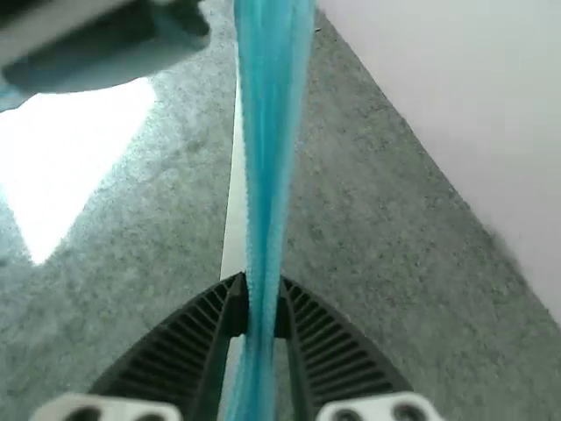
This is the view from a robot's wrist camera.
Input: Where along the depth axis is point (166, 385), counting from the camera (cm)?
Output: Somewhere near 8.2 cm.
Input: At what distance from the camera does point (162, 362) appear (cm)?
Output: It's about 8.8 cm away.
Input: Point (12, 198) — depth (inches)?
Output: 10.7 in.
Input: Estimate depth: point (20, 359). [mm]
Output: Roughly 235 mm.
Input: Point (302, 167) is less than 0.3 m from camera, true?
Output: no
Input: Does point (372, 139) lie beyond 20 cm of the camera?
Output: yes
